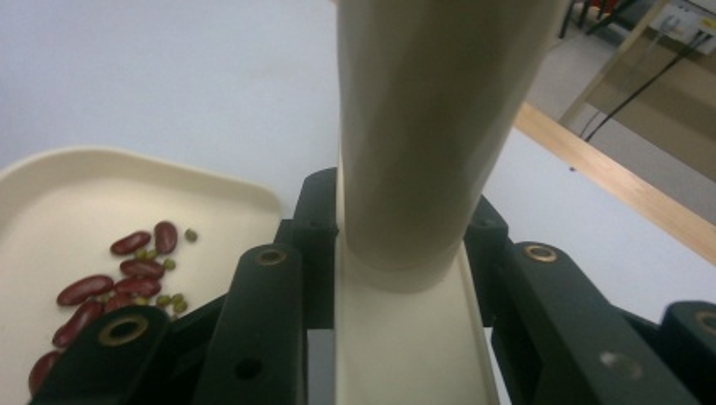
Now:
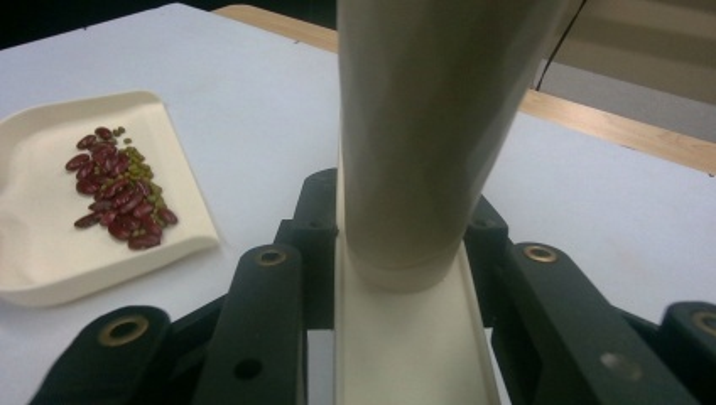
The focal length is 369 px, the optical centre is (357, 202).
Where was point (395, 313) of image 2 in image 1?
moved
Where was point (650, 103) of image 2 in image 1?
[689, 186]
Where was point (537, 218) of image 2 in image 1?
hidden
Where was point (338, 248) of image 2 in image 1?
moved
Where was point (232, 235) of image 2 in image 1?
hidden
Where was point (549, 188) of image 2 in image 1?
hidden
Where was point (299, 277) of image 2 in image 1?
on the gripper
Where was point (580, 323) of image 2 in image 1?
on the gripper
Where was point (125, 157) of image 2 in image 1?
moved
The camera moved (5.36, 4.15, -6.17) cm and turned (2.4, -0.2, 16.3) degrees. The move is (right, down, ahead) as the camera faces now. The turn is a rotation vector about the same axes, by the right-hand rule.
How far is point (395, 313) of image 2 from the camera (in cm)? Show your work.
Match in image 1: it moved, so can't triangulate
Depth by eye ≈ 7.5 cm
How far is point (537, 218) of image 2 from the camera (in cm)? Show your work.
Match in image 1: hidden, so can't triangulate
Depth by eye ≈ 23.6 cm
